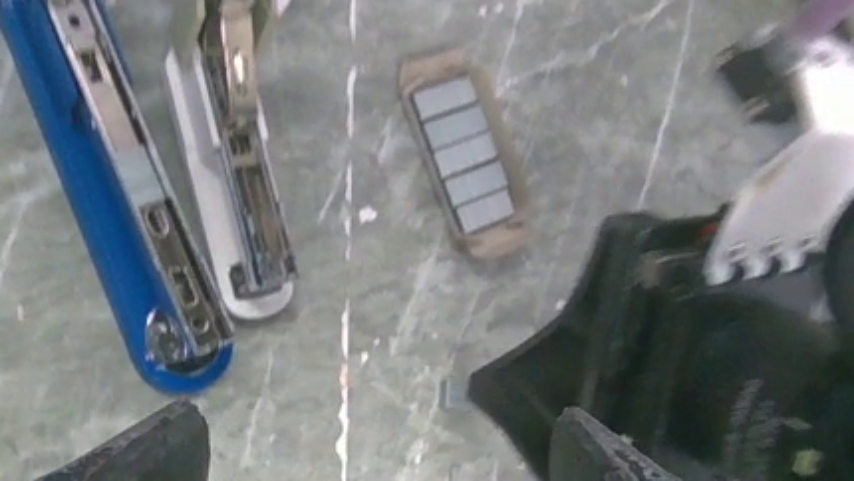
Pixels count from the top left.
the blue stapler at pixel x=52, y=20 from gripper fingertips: 20.3 centimeters
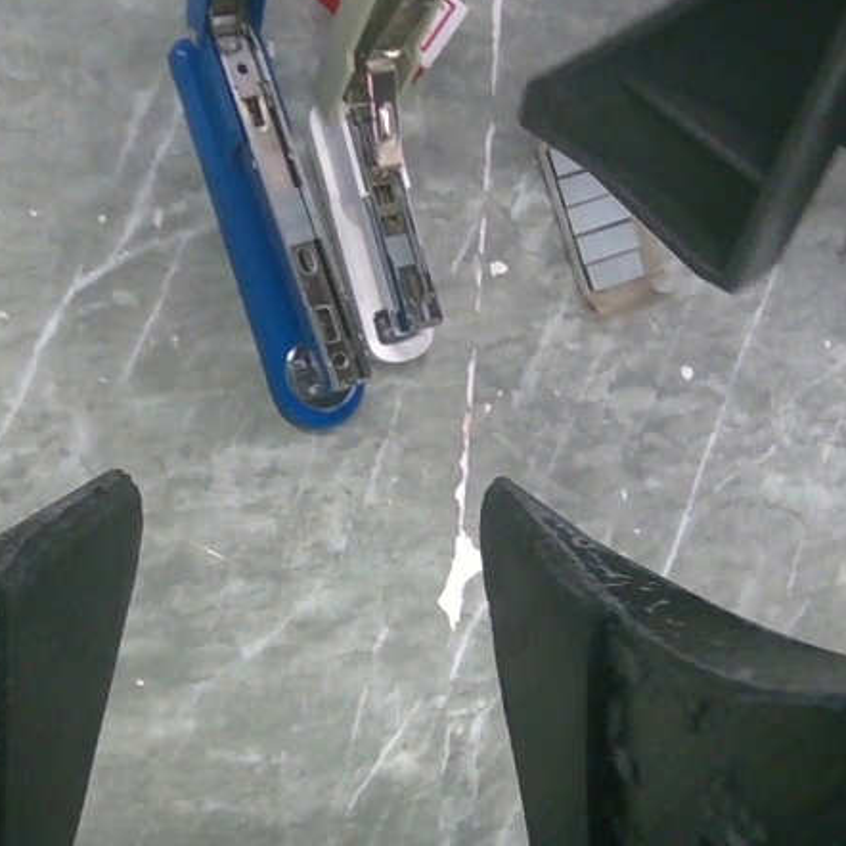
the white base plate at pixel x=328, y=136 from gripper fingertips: 20.2 centimeters
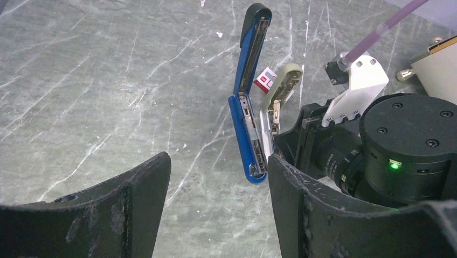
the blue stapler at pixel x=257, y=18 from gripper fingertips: 21.1 centimeters
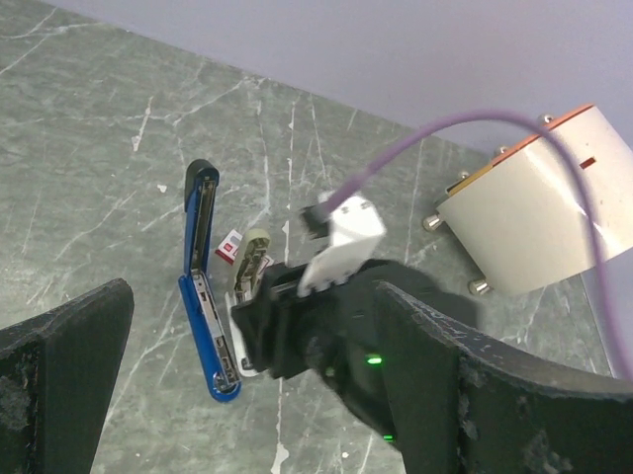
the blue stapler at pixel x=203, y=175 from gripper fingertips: 28.3 centimeters
